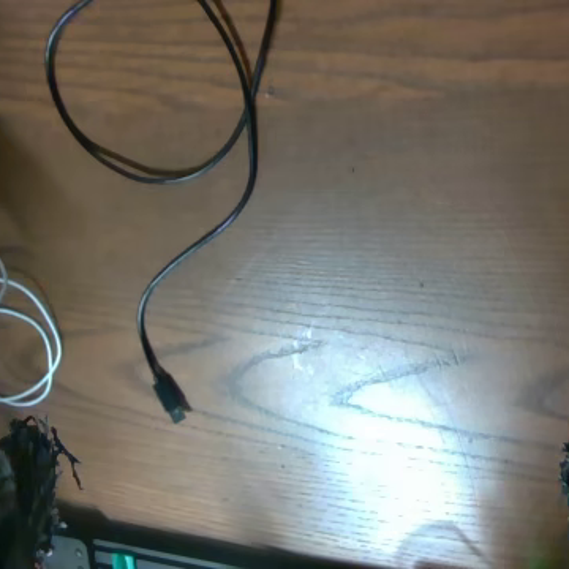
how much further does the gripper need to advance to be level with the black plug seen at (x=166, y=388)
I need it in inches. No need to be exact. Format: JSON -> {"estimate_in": 12}
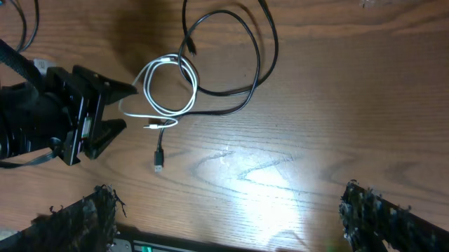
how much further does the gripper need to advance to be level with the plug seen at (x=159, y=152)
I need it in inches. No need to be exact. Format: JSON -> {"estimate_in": 12}
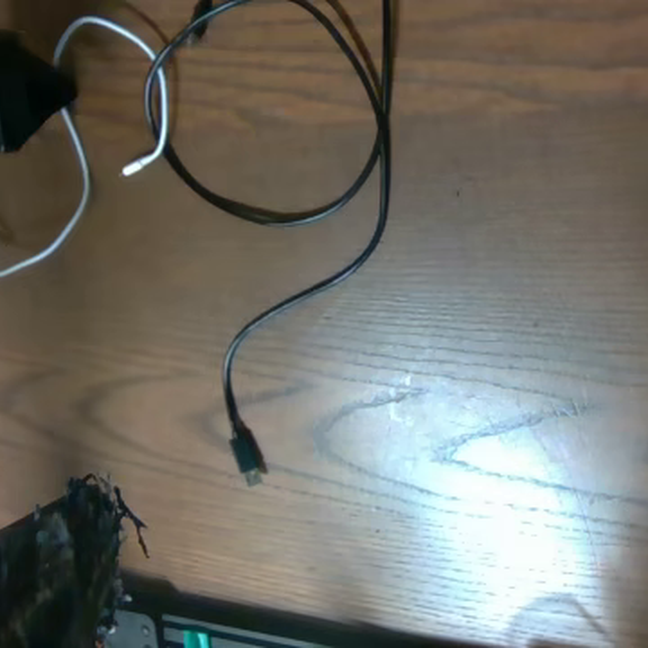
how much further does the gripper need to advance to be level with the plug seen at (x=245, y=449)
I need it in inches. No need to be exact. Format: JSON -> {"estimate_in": 12}
